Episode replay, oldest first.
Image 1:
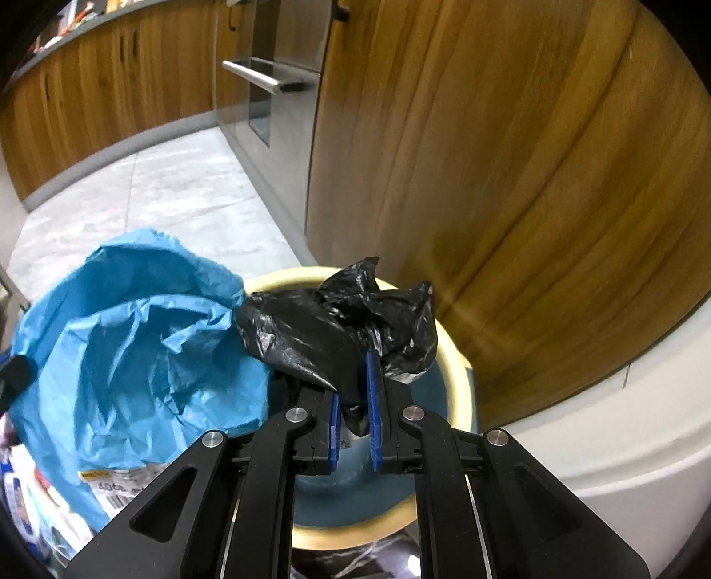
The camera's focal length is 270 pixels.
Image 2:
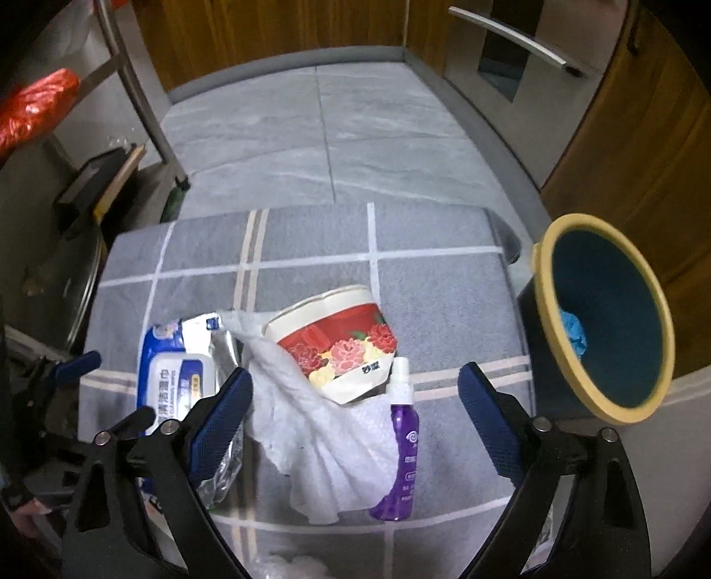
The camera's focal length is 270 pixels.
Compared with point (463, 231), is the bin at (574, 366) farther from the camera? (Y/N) N
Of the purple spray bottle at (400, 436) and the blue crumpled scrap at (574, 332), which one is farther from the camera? blue crumpled scrap
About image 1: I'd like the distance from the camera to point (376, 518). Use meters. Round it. 0.15
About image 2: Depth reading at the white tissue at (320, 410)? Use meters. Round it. 0.15
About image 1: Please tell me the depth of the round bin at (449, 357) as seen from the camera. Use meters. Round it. 0.23
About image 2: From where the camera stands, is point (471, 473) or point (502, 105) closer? point (471, 473)
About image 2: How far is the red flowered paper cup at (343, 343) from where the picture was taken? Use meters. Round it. 0.20
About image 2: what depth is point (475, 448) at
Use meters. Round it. 0.19
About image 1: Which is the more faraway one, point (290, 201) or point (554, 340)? point (290, 201)
